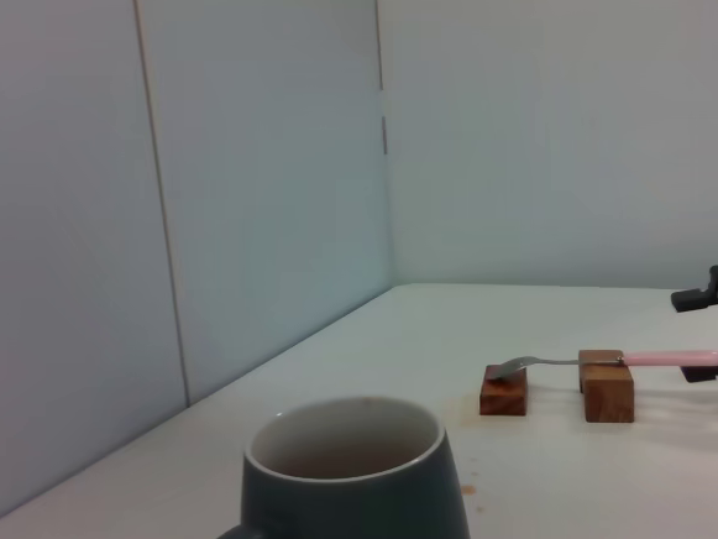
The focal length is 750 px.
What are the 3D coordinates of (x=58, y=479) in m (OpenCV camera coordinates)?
(-0.185, 0.129, 0.465)

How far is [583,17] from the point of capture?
29.83 inches

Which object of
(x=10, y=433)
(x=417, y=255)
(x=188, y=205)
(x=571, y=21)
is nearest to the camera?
(x=10, y=433)

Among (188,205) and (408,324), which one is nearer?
(188,205)

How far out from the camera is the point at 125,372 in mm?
511

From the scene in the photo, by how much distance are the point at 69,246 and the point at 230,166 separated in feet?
0.570

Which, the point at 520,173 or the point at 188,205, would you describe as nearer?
the point at 188,205

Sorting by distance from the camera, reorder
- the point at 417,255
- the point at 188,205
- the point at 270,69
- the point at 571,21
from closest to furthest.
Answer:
the point at 188,205, the point at 270,69, the point at 571,21, the point at 417,255

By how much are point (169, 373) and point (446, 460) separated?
32.3cm

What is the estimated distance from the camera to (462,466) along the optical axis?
43.9 cm

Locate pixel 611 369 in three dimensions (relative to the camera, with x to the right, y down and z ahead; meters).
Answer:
(0.161, 0.064, 0.483)

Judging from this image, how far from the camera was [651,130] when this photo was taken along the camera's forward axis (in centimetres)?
75.7

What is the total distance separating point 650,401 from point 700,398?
31 millimetres

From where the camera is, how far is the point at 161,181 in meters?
0.536

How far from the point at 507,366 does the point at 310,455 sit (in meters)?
0.252

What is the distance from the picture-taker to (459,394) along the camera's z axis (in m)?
0.546

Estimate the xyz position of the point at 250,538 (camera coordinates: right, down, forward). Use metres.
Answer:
(-0.036, 0.090, 0.252)

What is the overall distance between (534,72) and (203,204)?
1.305ft

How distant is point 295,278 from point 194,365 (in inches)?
6.18

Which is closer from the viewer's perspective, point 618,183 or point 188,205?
point 188,205

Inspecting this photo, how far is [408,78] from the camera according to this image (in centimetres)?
84.3

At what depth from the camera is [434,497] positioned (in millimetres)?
265

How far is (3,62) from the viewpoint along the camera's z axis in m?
0.421
